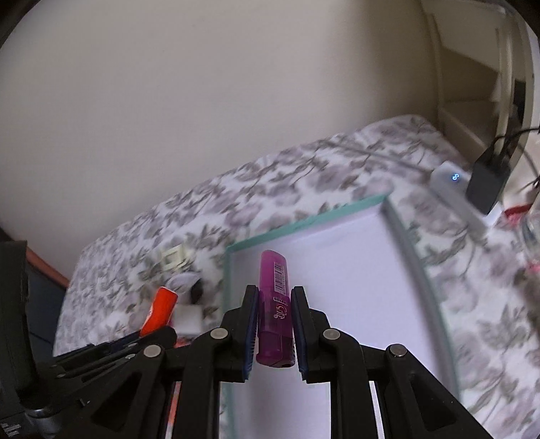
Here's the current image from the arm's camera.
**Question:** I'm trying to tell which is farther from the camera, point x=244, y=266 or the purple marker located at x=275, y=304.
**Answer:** point x=244, y=266

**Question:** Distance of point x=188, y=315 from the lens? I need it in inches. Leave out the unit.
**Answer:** 10.3

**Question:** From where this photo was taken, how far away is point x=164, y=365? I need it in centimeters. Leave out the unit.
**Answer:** 5.7

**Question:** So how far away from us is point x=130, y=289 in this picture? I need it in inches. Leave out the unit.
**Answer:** 15.5

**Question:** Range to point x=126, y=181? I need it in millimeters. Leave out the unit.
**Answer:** 519

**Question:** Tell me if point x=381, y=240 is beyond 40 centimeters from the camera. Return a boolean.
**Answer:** False

